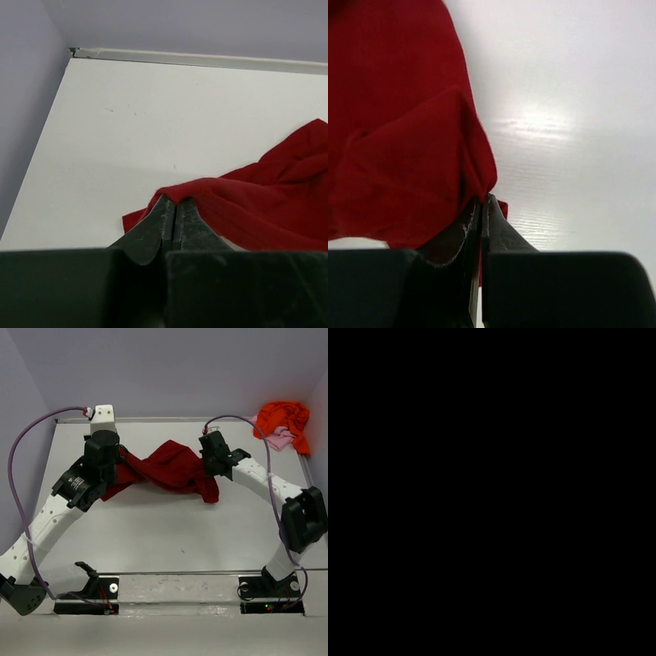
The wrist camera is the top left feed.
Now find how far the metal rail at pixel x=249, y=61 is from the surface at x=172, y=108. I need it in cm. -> 20.4
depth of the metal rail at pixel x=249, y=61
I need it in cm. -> 61.5
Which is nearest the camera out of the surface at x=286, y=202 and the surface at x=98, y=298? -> surface at x=98, y=298
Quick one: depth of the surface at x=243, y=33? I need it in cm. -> 56.9
